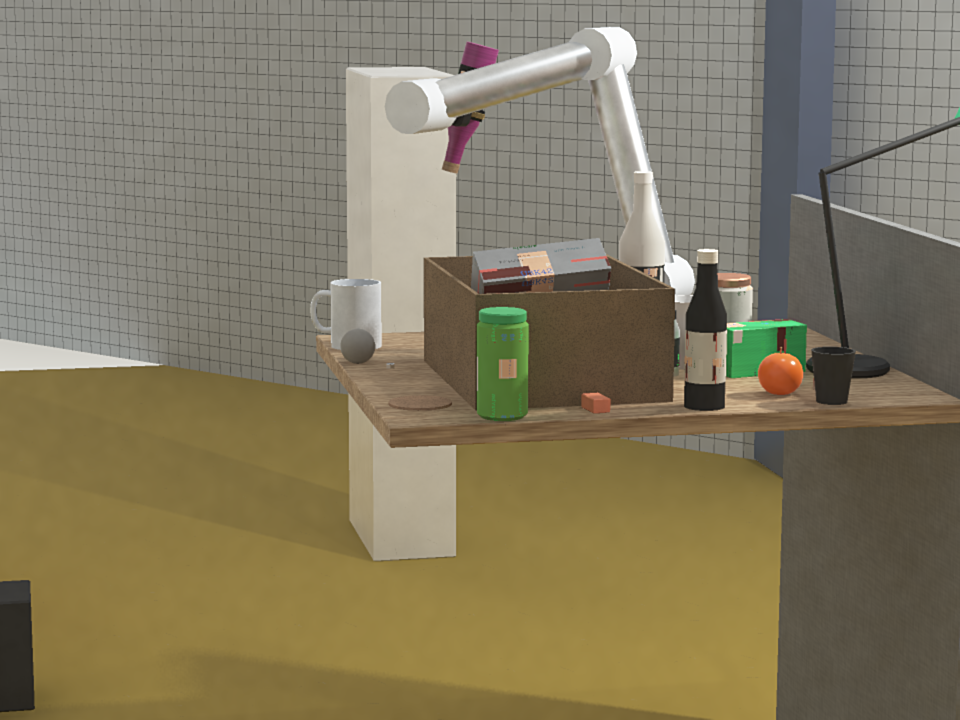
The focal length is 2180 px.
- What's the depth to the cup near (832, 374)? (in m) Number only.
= 3.2
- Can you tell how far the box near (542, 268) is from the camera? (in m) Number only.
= 3.3
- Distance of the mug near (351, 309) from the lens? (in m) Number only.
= 3.6
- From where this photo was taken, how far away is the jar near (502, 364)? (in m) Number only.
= 3.1
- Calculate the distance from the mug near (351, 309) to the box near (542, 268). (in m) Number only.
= 0.5
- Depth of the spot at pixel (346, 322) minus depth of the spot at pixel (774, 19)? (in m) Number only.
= -2.4
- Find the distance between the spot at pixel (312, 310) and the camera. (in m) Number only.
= 3.7
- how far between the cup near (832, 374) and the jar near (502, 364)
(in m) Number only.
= 0.5
